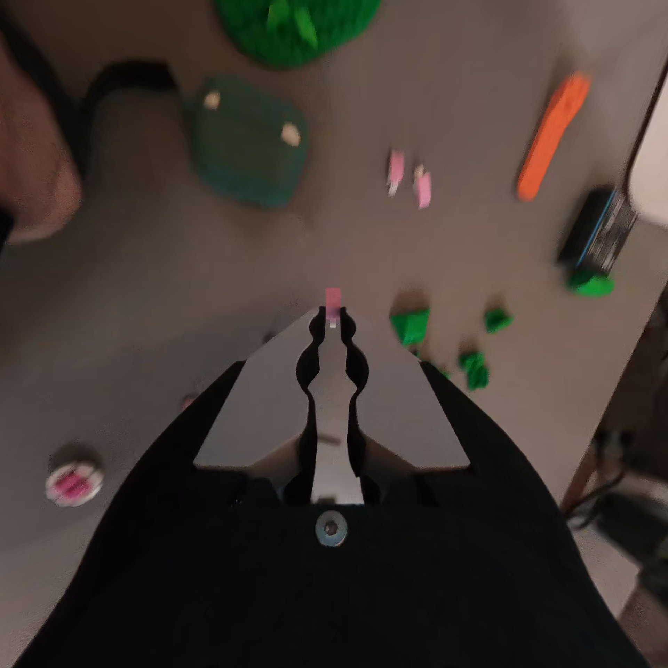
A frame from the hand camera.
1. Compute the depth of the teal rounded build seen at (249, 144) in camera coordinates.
Relative to the camera, the teal rounded build seen at (249, 144) sits at a depth of 14.1 centimeters.
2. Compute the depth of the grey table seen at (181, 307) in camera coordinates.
Relative to the camera, the grey table seen at (181, 307) sits at a depth of 17.5 centimeters.
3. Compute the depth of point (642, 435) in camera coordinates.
Relative to the camera, point (642, 435) sits at a depth of 30.0 centimeters.
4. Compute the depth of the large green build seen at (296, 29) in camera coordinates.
Relative to the camera, the large green build seen at (296, 29) sits at a depth of 14.8 centimeters.
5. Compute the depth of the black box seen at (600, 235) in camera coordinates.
Relative to the camera, the black box seen at (600, 235) sits at a depth of 20.5 centimeters.
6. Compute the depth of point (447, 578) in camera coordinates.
Relative to the camera, point (447, 578) sits at a depth of 4.4 centimeters.
